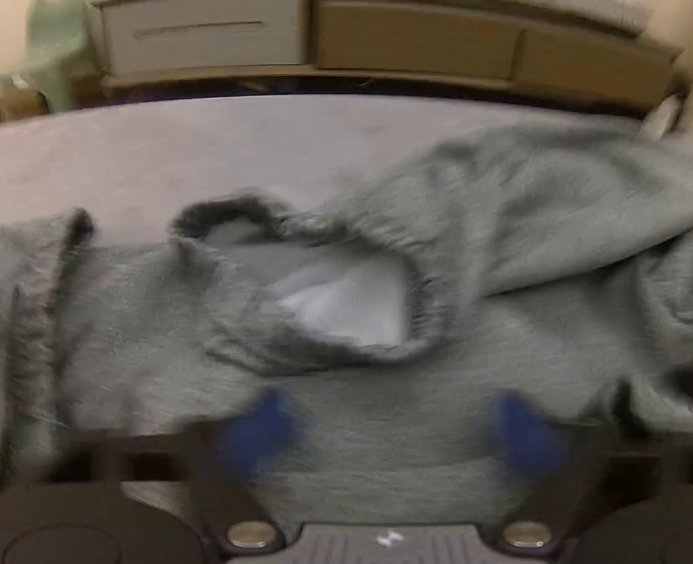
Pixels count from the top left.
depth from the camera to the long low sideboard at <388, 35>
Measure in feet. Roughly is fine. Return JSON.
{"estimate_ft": 4}
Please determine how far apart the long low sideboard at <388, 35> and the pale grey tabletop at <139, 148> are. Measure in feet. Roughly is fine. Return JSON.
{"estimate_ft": 3}
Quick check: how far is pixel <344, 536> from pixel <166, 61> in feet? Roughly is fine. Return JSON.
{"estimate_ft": 5}
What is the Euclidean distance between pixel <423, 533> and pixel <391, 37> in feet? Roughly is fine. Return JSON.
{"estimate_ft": 5}
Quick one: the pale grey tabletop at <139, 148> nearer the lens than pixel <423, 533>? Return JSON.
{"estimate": false}
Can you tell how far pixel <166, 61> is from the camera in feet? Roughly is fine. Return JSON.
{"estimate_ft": 4}
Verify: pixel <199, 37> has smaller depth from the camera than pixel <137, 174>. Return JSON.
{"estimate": false}
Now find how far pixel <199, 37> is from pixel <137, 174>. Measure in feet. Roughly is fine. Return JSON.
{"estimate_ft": 4}
